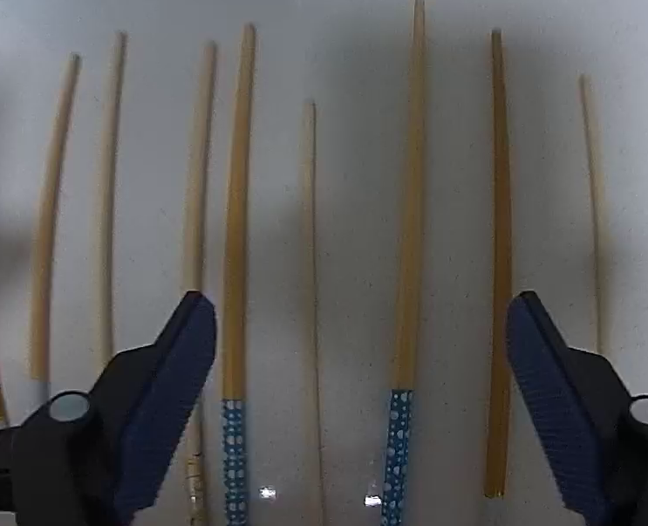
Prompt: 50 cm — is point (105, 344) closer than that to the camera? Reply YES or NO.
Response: YES.

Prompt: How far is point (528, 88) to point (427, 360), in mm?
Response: About 115 mm, straight-line.

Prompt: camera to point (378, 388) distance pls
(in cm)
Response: Point (378, 388) sits about 19.3 cm away.

